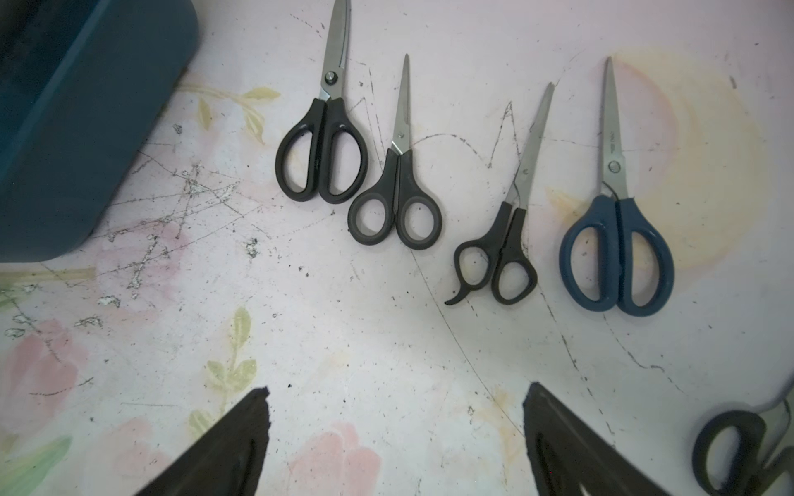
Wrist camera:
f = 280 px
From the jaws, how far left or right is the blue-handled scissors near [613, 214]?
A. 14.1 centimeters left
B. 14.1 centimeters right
B
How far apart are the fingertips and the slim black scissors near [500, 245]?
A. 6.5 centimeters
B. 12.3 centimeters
B
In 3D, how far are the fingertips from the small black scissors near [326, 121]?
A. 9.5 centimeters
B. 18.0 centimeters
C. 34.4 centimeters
B
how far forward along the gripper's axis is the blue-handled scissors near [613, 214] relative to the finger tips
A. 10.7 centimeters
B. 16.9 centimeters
A
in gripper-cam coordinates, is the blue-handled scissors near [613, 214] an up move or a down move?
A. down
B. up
B
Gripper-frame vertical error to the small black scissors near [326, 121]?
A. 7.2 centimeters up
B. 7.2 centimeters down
A
